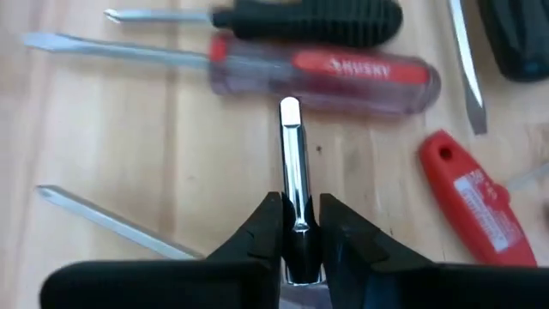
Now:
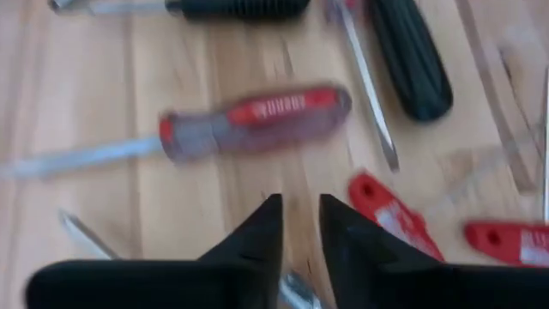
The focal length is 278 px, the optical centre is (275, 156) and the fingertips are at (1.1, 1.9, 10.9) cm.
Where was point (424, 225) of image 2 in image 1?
[508, 200]
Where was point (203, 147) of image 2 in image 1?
[256, 87]
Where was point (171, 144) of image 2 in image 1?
[217, 74]
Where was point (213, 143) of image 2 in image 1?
[268, 86]
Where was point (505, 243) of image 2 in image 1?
out of view
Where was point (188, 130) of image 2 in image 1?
[241, 64]
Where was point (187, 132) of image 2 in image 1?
[240, 66]
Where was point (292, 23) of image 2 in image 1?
out of view
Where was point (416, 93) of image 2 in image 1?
[527, 44]
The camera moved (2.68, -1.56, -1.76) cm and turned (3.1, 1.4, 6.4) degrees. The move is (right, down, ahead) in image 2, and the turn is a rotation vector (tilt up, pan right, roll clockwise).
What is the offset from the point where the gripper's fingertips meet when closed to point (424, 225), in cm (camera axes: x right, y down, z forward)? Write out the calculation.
Same point in image 1: (508, 200)
Lens distortion: small
With the camera's turn undone = (508, 200) rotated by (-3.1, -1.4, -6.4) degrees = (503, 189)
Shift in x = 503 − 424 = 79 px
Pixels from centre = 503 − 275 = 228 px
Depth = (focal length × move right − pixels from centre × move ahead) / shift = (278 × 2.68 − 228 × (-1.76)) / 79 = (745.04 − (-401.28)) / 79 = 1146.32 / 79 = 14.5 cm
Right of the camera = (x − centre x) × depth / focal length = (424 − 275) × 14.5 / 278 = 7.8 cm
Down from the camera = (y − centre y) × depth / focal length = (225 − 156) × 14.5 / 278 = 3.6 cm
Offset = (right, down, depth) − fingertips = (7.8, 3.6, 14.5) − (1.1, 1.9, 10.9) = (6.7, 1.7, 3.6) cm
Would closing now pinch that exact spot? no
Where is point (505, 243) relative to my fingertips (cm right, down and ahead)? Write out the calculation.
Same point in image 1: out of view, so can't triangulate
Estimated depth ≈ 14.1 cm
Right of the camera ≈ 11.8 cm
Down from the camera ≈ 4.5 cm
Offset = (right, down, depth) − fingertips = (11.8, 4.5, 14.1) − (1.1, 1.9, 10.9) = (10.7, 2.6, 3.2) cm
Would closing now pinch that exact spot? no
